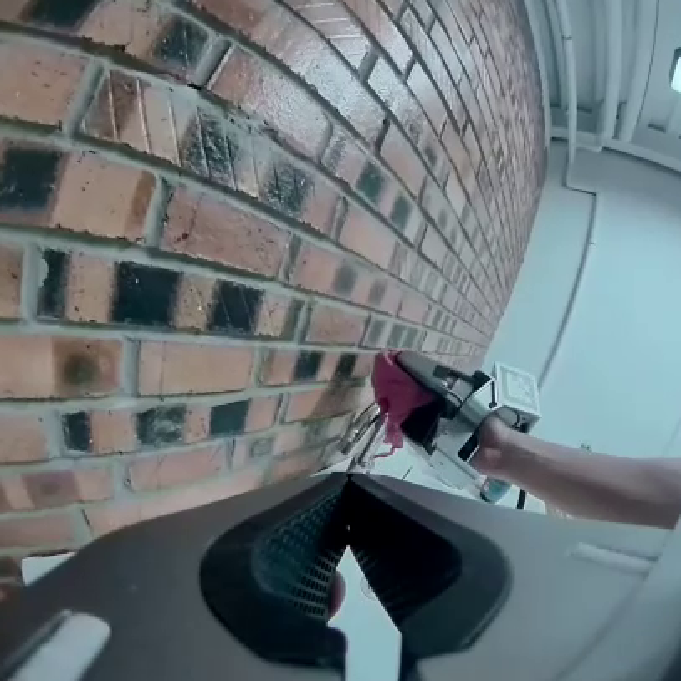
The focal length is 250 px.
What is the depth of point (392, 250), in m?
0.338
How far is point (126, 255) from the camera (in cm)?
13.0
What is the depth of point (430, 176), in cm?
32.7
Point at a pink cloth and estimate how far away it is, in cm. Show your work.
Position in the image: (399, 392)
Endpoints: (378, 405), (429, 392)
Size in the image = sqrt((429 - 378)^2 + (405 - 392)^2) = 53 px
Actual size ≈ 6.6 cm
Distance from the camera = focal length * actual size / size in the image = 250 * 6.6 / 53 = 31.1 cm
